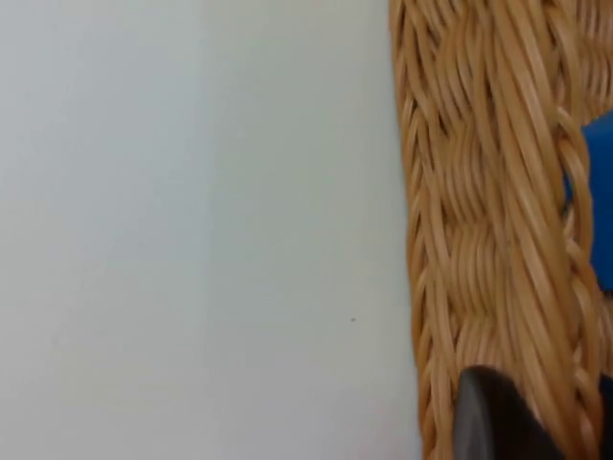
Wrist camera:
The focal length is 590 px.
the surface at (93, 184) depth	15 cm
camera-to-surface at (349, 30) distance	19 cm
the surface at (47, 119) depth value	15 cm
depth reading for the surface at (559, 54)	12 cm
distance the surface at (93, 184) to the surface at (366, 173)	8 cm
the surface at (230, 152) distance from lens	16 cm
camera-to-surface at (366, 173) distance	18 cm
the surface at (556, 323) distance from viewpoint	11 cm
